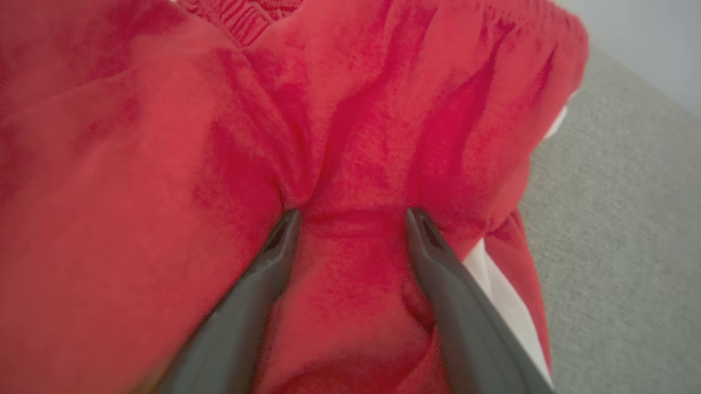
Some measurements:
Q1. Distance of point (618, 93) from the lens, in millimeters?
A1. Point (618, 93) appears at a camera distance of 115 millimeters.

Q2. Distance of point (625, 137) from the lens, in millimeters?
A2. Point (625, 137) appears at a camera distance of 108 millimeters.

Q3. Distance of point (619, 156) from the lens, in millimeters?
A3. Point (619, 156) appears at a camera distance of 104 millimeters.

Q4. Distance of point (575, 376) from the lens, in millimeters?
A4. Point (575, 376) appears at a camera distance of 78 millimeters.

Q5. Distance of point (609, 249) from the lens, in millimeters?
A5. Point (609, 249) appears at a camera distance of 92 millimeters.

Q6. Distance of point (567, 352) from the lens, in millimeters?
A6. Point (567, 352) appears at a camera distance of 80 millimeters.

